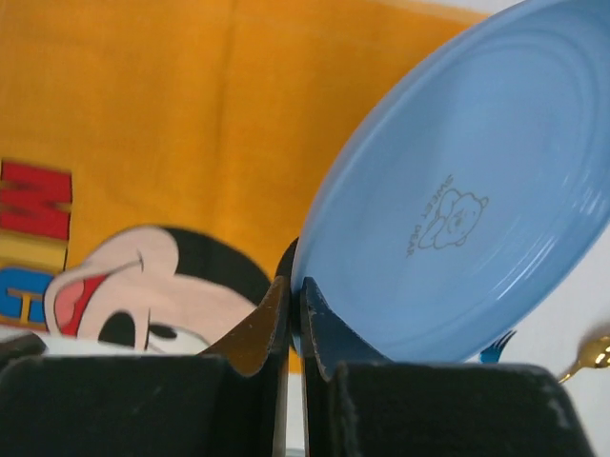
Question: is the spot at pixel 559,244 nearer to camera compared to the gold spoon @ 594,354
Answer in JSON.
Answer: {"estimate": true}

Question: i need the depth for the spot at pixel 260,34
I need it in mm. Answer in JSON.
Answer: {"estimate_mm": 375}

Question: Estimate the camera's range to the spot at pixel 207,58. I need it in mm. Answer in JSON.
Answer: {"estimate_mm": 376}

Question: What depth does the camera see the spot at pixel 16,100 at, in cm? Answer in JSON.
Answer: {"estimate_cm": 37.4}

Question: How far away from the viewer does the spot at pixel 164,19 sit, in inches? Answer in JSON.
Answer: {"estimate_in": 14.6}

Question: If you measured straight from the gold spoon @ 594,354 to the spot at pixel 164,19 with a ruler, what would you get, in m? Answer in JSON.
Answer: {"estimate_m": 0.597}

